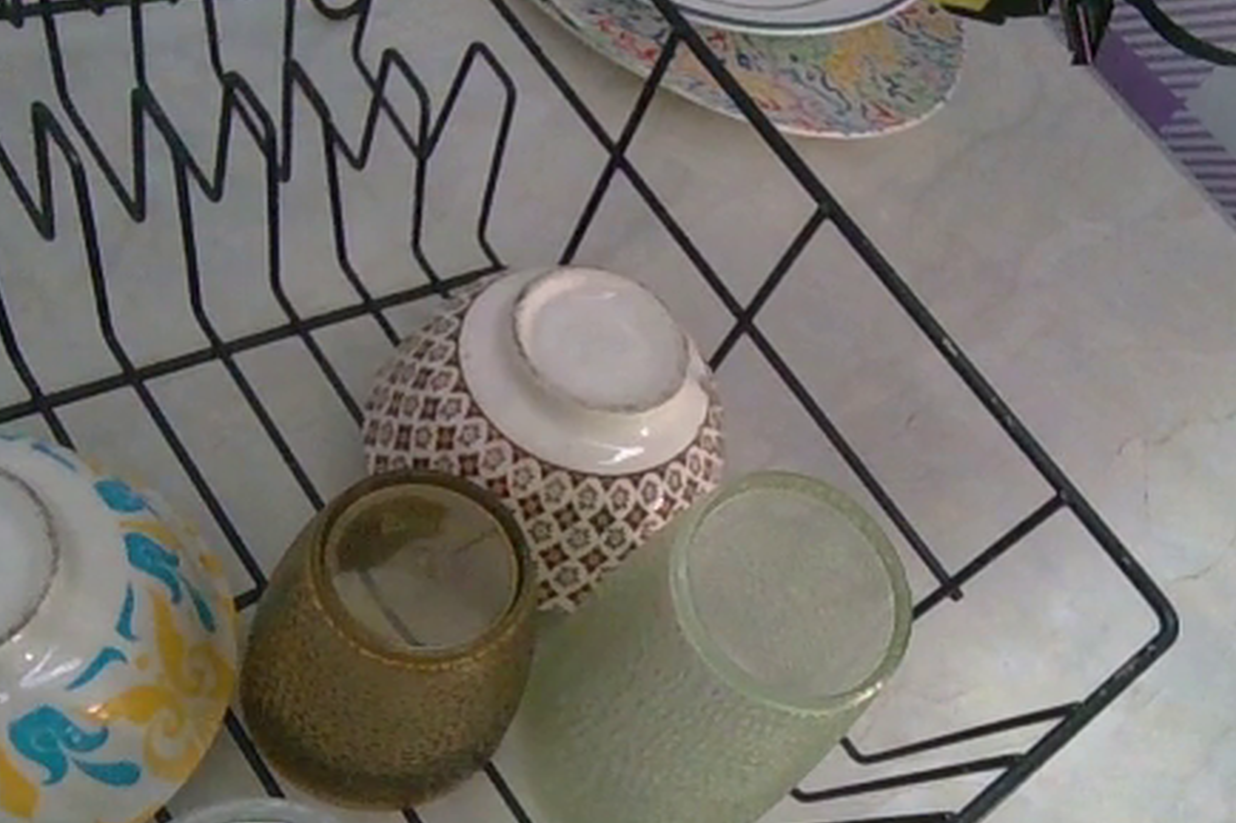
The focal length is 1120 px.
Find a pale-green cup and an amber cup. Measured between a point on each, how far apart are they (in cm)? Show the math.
Pale-green cup: pixel (724, 659), depth ≈ 23.2 cm
Amber cup: pixel (397, 636), depth ≈ 24.4 cm
Gap in the image plane ≈ 7.2 cm
Depth gap = 24.4 - 23.2 = 1.2 cm
Total distance = sqrt(gap in the image plane^2 + depth gap^2) = sqrt(7.2^2 + 1.2^2) = 7.3 cm
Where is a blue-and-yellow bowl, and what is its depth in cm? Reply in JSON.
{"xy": [7, 613], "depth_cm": 23.2}
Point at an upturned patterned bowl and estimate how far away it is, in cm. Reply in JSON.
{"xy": [553, 417], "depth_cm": 30.8}
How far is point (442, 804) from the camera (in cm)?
32.7
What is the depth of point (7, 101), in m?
0.372
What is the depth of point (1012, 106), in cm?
62.2
